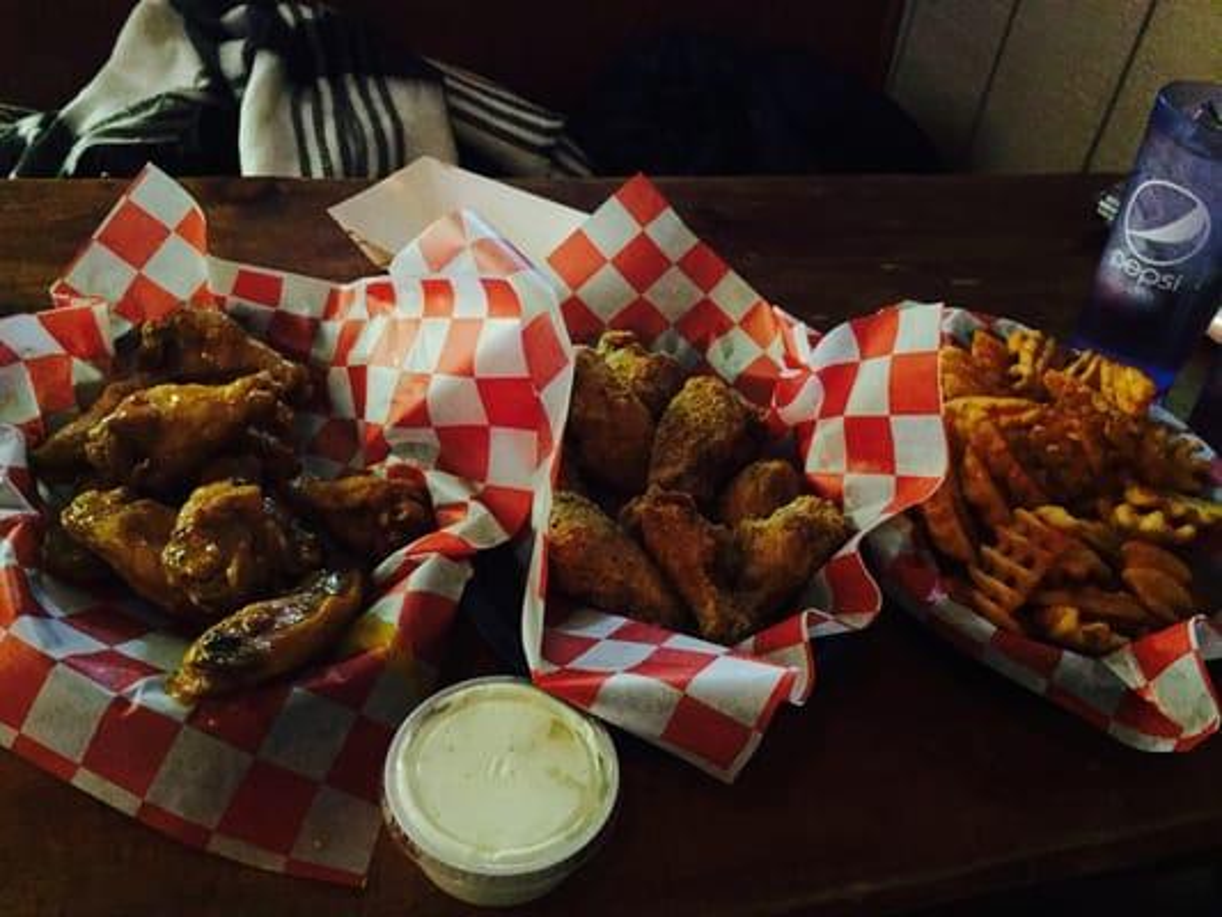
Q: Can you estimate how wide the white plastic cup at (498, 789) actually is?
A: 2.9 in
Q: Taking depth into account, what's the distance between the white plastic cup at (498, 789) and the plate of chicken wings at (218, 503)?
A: 6.0 in
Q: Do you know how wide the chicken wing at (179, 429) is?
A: 1.4 in
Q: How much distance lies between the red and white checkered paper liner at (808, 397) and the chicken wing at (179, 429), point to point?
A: 9.6 in
